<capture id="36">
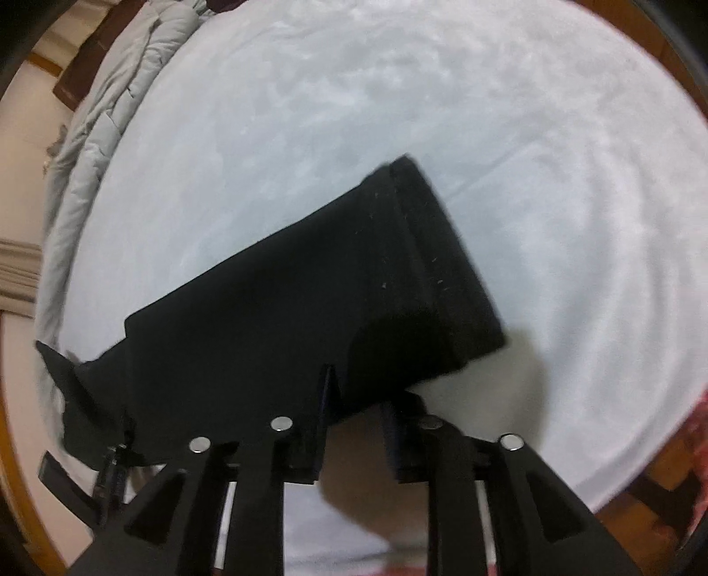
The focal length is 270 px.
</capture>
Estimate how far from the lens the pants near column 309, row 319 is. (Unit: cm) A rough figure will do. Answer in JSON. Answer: {"value_cm": 15}
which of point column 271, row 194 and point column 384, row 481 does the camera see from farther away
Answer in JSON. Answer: {"value": "point column 271, row 194"}
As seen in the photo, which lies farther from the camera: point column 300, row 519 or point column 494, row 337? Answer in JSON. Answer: {"value": "point column 300, row 519"}
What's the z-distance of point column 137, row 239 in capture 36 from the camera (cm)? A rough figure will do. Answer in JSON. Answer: {"value_cm": 29}
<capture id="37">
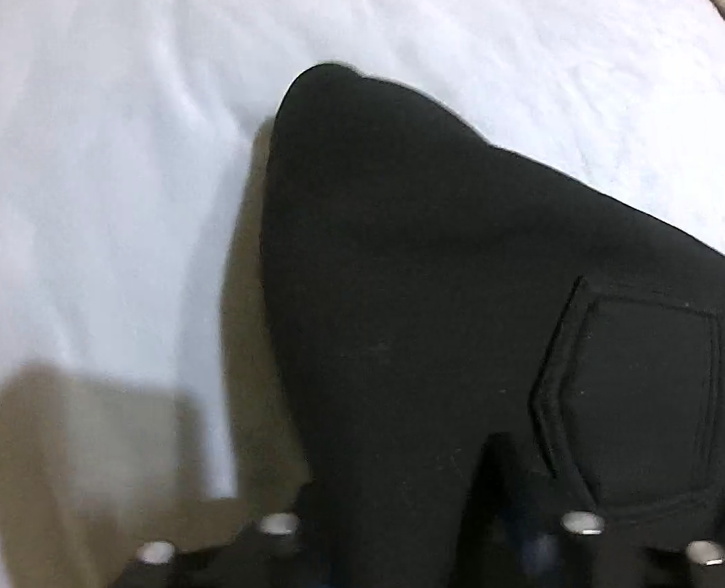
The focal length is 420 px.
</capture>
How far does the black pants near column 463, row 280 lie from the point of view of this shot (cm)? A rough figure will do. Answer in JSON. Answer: {"value_cm": 15}
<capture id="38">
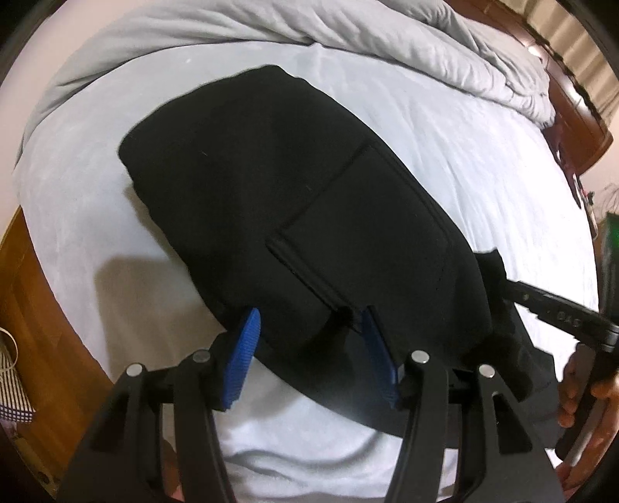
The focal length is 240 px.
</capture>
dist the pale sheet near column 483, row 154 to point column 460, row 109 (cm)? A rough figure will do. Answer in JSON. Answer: {"value_cm": 14}
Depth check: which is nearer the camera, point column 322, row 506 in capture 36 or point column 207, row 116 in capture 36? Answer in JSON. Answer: {"value": "point column 322, row 506 in capture 36"}
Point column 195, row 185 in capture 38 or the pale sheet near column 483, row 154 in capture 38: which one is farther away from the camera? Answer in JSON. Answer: {"value": "pale sheet near column 483, row 154 in capture 38"}
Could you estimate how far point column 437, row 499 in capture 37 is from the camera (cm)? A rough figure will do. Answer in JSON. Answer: {"value_cm": 12}
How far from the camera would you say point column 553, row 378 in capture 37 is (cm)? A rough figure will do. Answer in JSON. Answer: {"value_cm": 15}
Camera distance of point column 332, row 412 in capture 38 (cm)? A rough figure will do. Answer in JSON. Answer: {"value_cm": 13}
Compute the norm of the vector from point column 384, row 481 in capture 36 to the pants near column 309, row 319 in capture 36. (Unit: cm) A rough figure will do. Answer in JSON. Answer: {"value_cm": 10}
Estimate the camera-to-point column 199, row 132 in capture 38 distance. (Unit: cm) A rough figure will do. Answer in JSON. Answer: {"value_cm": 13}
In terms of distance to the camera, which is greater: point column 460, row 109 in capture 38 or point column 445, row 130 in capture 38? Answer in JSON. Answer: {"value": "point column 460, row 109 in capture 38"}
